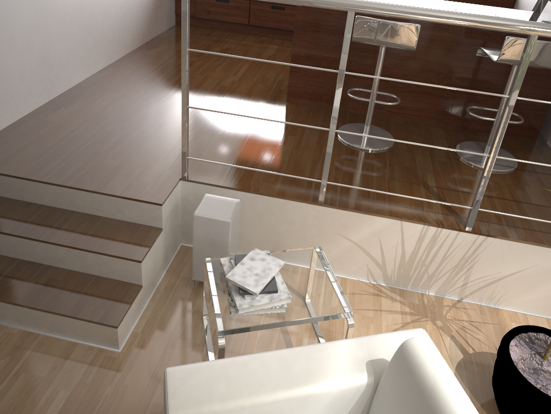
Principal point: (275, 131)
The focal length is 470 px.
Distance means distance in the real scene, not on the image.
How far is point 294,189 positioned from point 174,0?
3.41 meters

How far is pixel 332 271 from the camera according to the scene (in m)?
2.10

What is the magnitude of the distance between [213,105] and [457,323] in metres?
2.10

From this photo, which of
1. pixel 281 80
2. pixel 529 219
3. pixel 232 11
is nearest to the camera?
pixel 529 219

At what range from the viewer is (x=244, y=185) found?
2558 millimetres

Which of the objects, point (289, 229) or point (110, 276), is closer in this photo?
point (110, 276)

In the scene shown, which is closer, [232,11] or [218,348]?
[218,348]

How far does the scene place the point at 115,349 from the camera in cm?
209

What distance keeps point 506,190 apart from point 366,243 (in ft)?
3.05

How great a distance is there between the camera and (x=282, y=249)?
2.64m

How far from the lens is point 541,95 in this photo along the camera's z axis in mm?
3272

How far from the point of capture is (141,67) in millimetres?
4045

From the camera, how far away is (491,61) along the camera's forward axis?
3237mm

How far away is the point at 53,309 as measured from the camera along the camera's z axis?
208 centimetres

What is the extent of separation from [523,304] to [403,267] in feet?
2.15

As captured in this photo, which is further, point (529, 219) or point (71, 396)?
point (529, 219)

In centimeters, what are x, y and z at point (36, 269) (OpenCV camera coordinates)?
(-116, 67, 229)

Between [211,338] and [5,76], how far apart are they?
1.95 metres

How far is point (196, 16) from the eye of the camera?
5254 millimetres

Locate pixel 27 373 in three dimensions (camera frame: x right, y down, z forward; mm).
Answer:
(-1037, 1008, 1967)

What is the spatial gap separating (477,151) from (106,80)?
278 centimetres

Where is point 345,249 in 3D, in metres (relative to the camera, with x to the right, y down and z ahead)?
(0.38, 0.64, 2.56)

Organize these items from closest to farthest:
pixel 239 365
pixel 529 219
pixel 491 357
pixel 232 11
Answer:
pixel 239 365 → pixel 491 357 → pixel 529 219 → pixel 232 11
